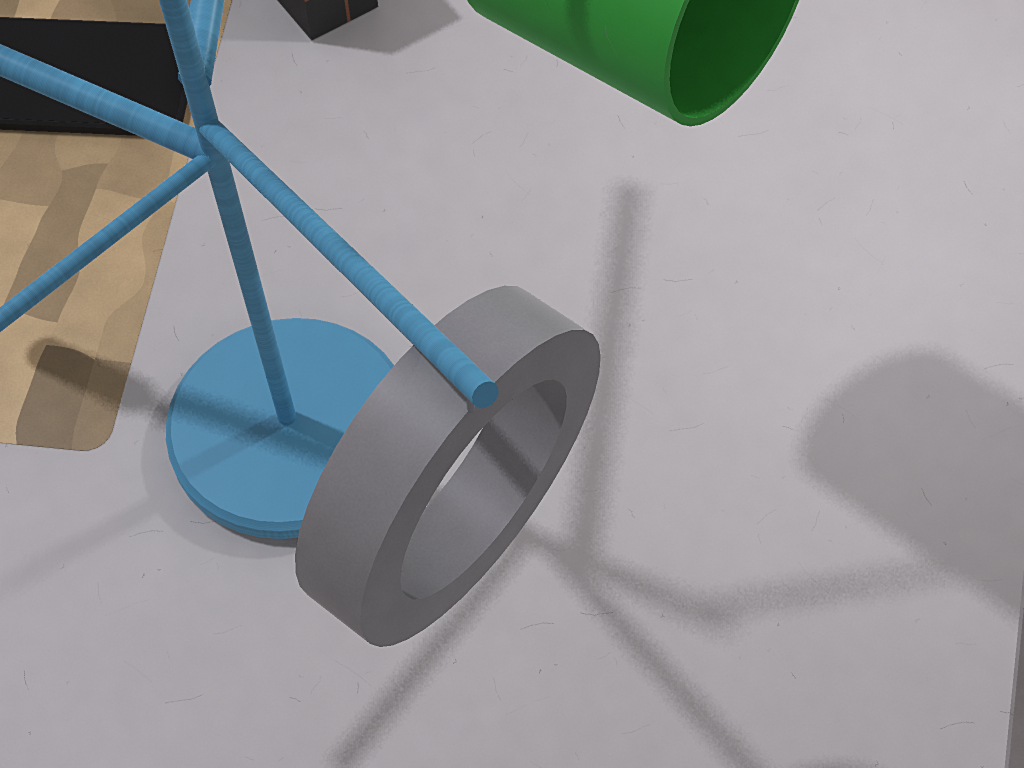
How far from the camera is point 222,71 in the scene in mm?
832

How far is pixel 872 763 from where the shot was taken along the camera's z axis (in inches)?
25.12

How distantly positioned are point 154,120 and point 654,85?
0.581ft

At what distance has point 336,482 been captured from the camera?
0.407m

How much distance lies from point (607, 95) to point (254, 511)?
0.977 feet

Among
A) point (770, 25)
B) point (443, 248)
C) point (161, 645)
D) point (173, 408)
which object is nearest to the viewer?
point (770, 25)

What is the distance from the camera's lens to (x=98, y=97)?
54.1 cm

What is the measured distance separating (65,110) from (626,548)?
0.374 m

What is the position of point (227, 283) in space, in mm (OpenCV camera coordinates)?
(-139, -49, 762)

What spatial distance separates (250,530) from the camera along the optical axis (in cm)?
68.5

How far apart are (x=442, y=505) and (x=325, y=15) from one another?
1.387 feet

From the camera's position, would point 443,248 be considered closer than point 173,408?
No

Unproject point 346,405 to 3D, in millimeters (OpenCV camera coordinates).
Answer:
(-75, 10, 710)

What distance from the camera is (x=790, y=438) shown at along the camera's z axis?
71.5cm

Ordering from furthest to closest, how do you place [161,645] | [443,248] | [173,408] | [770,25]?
[443,248]
[173,408]
[161,645]
[770,25]

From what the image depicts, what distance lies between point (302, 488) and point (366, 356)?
73 mm

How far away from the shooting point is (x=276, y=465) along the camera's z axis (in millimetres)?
695

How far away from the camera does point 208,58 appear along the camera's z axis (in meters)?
0.512

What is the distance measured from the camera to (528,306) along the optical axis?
0.434 metres

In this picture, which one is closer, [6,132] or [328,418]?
[328,418]

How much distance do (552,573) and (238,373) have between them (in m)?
0.173

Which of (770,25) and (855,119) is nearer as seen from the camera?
(770,25)

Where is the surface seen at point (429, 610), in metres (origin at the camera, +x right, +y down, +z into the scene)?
(-0.025, 0.068, 0.469)
